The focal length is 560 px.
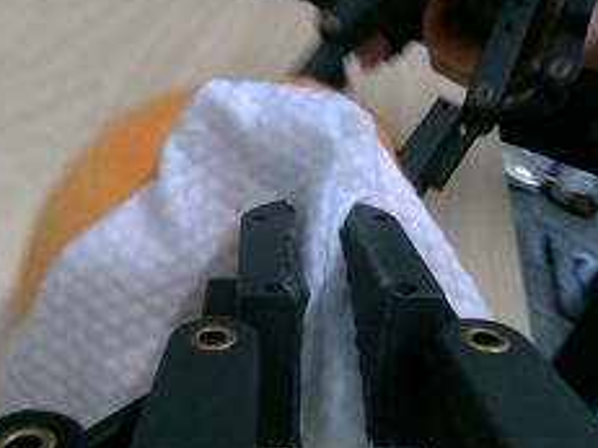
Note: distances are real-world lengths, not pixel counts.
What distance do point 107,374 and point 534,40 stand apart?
15.6 cm

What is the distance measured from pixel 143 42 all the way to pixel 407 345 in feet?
1.00

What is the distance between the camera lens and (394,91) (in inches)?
15.23

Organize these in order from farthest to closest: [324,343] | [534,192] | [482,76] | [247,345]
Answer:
[534,192]
[482,76]
[324,343]
[247,345]

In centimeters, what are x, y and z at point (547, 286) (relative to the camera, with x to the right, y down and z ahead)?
(59.5, 14.9, 139.2)

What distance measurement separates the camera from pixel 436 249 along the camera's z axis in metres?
0.11

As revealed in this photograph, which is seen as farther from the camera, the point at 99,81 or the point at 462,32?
the point at 99,81

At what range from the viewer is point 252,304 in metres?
0.07

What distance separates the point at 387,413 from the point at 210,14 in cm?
36.5

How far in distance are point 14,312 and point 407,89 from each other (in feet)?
0.98

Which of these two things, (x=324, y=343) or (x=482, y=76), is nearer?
(x=324, y=343)

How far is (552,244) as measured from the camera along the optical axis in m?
1.50

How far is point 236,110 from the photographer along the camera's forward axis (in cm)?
10.9

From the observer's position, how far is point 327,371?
0.279 ft

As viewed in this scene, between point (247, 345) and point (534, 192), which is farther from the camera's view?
point (534, 192)

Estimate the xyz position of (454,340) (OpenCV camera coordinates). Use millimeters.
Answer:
(19, 14, 70)

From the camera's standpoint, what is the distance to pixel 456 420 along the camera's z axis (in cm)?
6.2

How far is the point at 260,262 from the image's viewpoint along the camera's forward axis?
83mm

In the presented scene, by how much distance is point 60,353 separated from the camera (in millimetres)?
100

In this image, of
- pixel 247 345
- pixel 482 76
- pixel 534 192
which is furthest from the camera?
pixel 534 192

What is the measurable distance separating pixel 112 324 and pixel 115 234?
0.65 inches

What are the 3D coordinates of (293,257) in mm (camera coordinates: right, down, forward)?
(-1, 5, 89)

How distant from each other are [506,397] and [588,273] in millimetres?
1569
